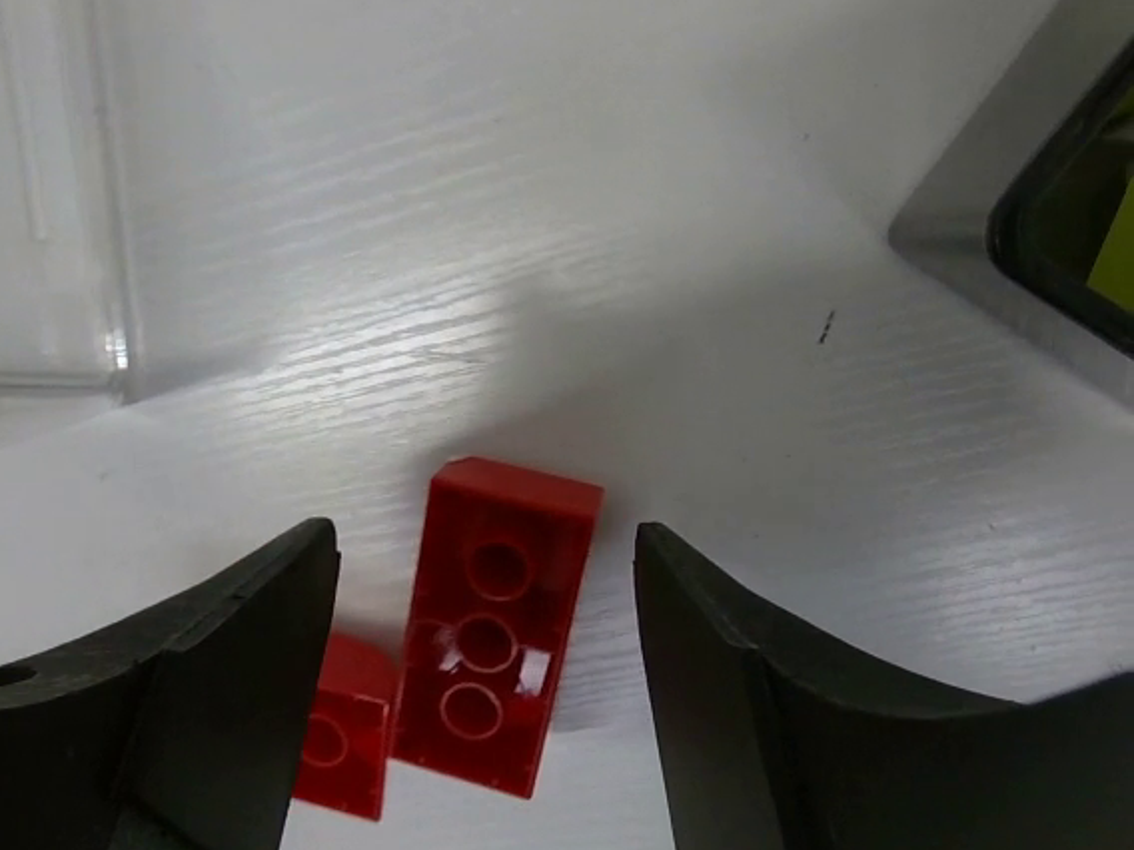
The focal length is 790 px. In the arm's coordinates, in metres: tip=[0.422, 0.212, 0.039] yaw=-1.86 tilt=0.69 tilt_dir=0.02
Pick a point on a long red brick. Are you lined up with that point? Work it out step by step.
Long red brick: at (496, 621)
Where the gripper would land if lowered straight down: (482, 541)
Gap right in the picture ≈ 0.003 m
Gap up in the picture ≈ -0.017 m
Picture right, in the arm's axes = (cos(yaw), sin(yaw)) = (cos(-1.86), sin(-1.86)) = (-0.285, -0.958)
Picture up, in the arm's axes = (-sin(yaw), cos(yaw)) = (0.958, -0.285)
Move = gap right × picture right + gap up × picture up = 0.003 × (-0.285, -0.958) + (-0.017) × (0.958, -0.285) = (-0.017, 0.002) m
Target = tip + move = (0.422, 0.212) + (-0.017, 0.002) = (0.405, 0.214) m
Length of the move = √((-0.017)² + 0.002²) = 0.017 m
Lined up (within 0.02 m)? 0.017 < 0.02, so yes
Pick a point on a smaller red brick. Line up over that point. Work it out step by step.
Smaller red brick: at (336, 737)
Where the gripper would land if lowered straight down: (482, 541)
Gap right in the picture ≈ -0.031 m
Gap up in the picture ≈ -0.046 m
Picture right, in the arm's axes = (cos(yaw), sin(yaw)) = (cos(-1.86), sin(-1.86)) = (-0.285, -0.958)
Picture up, in the arm's axes = (-sin(yaw), cos(yaw)) = (0.958, -0.285)
Move = gap right × picture right + gap up × picture up = -0.031 × (-0.285, -0.958) + (-0.046) × (0.958, -0.285) = (-0.035, 0.043) m
Target = tip + move = (0.422, 0.212) + (-0.035, 0.043) = (0.387, 0.255) m
Length of the move = √((-0.035)² + 0.043²) = 0.055 m
Lined up to begin with (within 0.02 m)? 0.055 ≥ 0.02, so no
